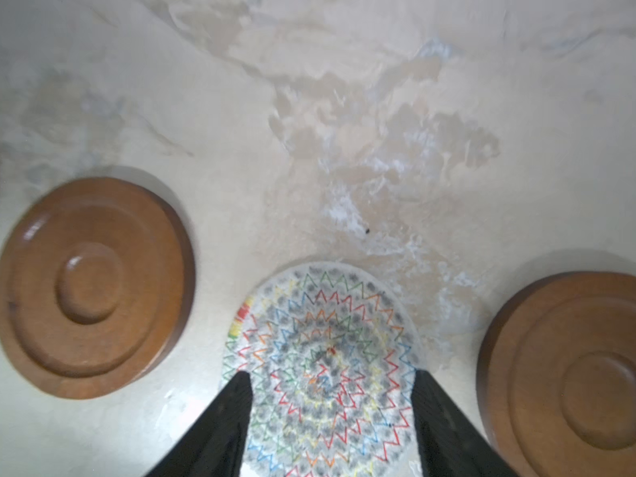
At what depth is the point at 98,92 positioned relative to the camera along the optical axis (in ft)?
0.581

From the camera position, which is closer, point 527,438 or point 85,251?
point 527,438

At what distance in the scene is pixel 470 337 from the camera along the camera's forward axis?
0.446 feet

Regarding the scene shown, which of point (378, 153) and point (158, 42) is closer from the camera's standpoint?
point (378, 153)

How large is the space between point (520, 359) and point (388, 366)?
6.2 centimetres

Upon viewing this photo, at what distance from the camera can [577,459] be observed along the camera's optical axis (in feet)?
0.388

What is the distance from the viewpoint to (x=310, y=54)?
6.36 inches

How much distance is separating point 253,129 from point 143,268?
94 millimetres

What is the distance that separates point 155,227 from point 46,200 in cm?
6.7

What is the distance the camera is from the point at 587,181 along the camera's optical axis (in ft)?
0.444

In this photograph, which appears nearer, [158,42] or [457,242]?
[457,242]

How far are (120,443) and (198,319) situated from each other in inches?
2.94

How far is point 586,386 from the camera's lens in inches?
4.72

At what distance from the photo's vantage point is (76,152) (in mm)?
175

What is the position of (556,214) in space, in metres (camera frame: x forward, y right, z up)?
(0.136, 0.126, 0.012)

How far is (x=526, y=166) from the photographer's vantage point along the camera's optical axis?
14.0 centimetres

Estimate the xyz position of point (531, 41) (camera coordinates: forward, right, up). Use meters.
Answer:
(0.146, 0.121, 0.104)

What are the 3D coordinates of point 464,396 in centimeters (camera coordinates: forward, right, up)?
(13.4, 7.5, -7.5)

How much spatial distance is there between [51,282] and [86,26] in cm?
15.3

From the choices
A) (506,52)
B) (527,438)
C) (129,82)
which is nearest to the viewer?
(527,438)

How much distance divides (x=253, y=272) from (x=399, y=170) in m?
0.097

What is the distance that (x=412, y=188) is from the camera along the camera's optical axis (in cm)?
14.7

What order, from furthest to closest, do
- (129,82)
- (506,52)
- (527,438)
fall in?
(129,82) → (506,52) → (527,438)
